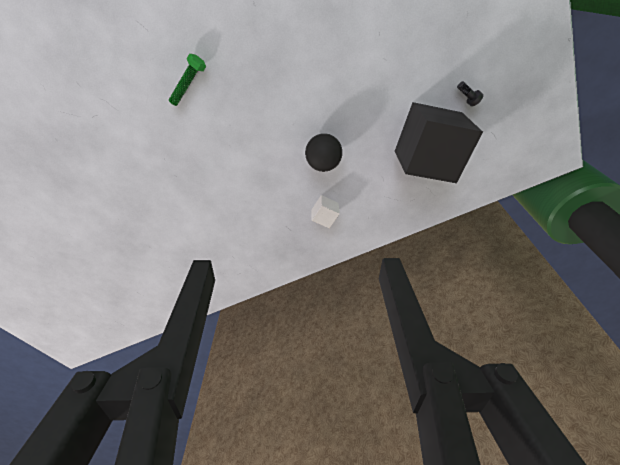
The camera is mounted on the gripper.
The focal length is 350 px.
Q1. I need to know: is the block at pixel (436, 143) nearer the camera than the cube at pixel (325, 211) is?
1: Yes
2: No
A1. 1

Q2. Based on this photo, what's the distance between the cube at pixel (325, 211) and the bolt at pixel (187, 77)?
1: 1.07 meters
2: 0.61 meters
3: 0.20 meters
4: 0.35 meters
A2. 3

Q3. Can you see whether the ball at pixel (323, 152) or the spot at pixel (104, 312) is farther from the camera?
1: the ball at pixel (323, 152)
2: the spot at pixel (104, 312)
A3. 2

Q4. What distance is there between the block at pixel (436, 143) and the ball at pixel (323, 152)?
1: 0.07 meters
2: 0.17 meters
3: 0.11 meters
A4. 3

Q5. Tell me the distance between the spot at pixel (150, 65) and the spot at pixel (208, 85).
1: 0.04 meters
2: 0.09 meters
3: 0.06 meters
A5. 3

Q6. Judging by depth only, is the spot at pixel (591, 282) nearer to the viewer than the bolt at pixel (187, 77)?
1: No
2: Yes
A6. 1

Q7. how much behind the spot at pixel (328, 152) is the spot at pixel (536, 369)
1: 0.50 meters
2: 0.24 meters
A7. 2

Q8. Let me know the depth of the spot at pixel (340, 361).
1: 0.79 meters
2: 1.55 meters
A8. 1

